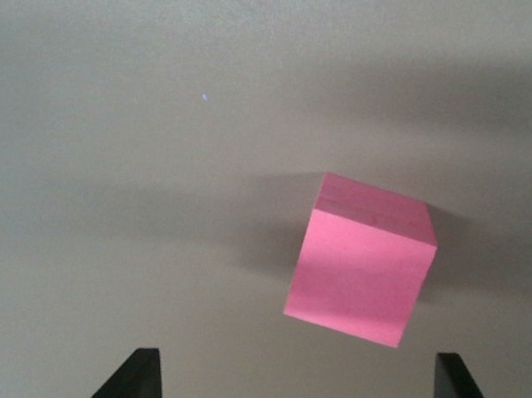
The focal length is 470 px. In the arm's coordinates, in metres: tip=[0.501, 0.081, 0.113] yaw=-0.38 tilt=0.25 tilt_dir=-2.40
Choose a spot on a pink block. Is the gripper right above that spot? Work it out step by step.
Pink block: pixel (367, 250)
Going straight down, the gripper lands at: (320, 287)
Error right in the image ~ 0.022 m
Error up in the image ~ 0.021 m
Image right, in the arm's axes = (cos(yaw), sin(yaw)) = (cos(-0.38), sin(-0.38)) = (0.929, -0.371)
Image up, in the arm's axes = (-sin(yaw), cos(yaw)) = (0.371, 0.929)
Move = error right * image right + error up * image up = 0.022 * (0.929, -0.371) + 0.021 * (0.371, 0.929) = (0.028, 0.011) m
Goal = tip + move = (0.501, 0.081) + (0.028, 0.011) = (0.529, 0.092) m
Length of the move = sqrt(0.028**2 + 0.011**2) = 0.030 m
Lined up (within 0.02 m)? 0.030 >= 0.02, so no
